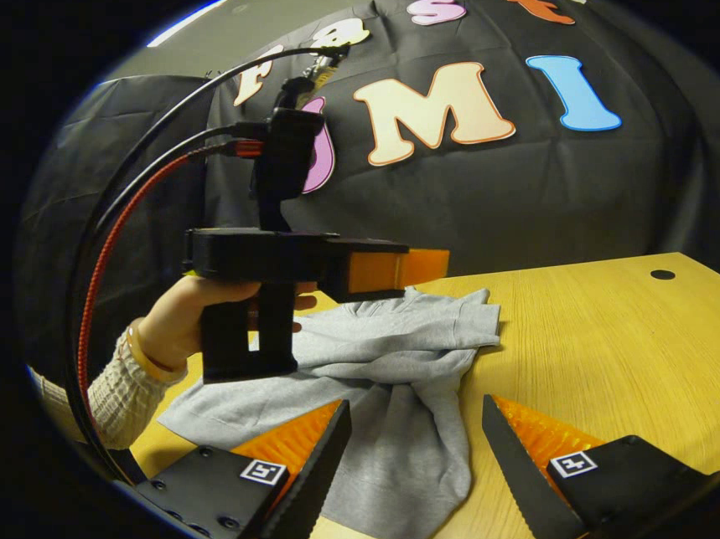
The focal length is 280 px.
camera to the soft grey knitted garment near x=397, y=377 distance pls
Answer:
Looks like 246mm.
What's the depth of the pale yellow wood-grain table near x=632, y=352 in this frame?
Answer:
150mm.
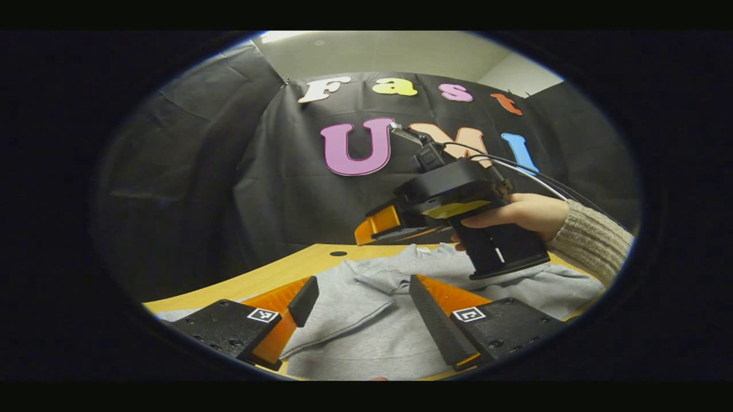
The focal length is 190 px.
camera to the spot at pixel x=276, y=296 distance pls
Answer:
Looks like 96mm.
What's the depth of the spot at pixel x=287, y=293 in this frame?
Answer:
104mm.
